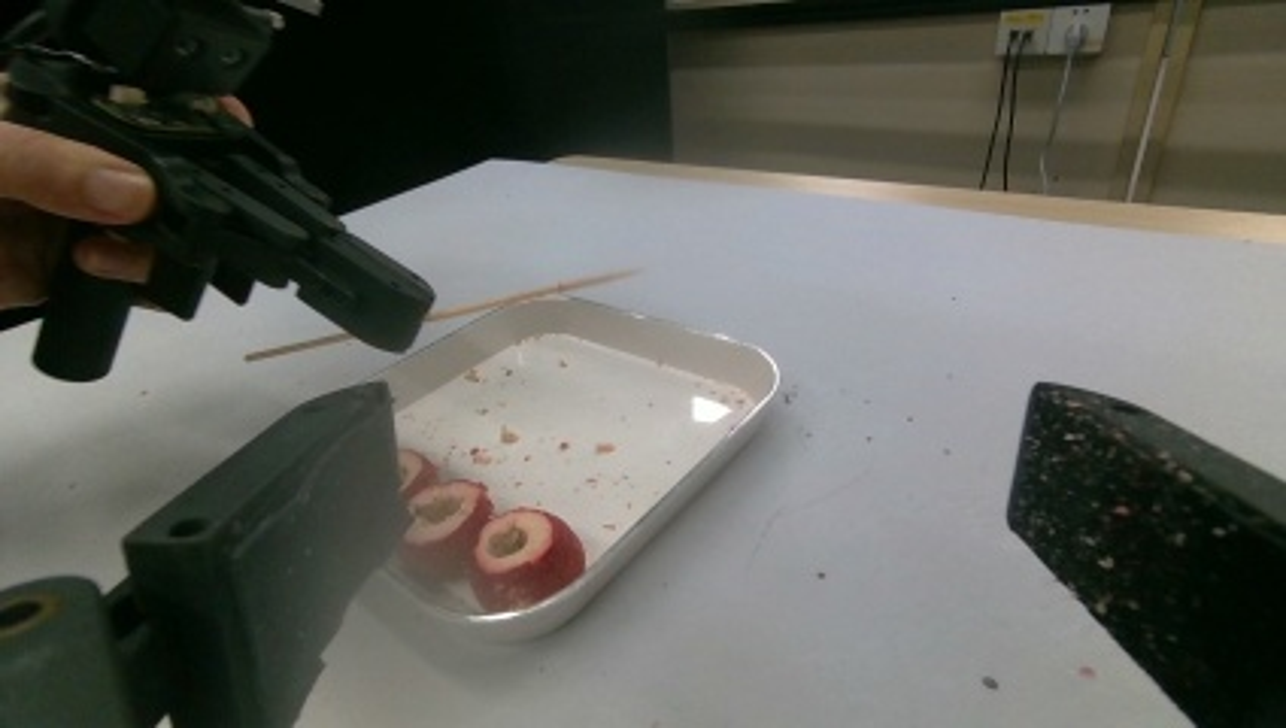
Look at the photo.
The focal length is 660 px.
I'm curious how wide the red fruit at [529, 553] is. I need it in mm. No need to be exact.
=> About 29 millimeters.
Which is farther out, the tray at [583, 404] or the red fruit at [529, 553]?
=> The tray.
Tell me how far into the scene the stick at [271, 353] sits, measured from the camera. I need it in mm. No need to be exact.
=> About 349 millimeters.
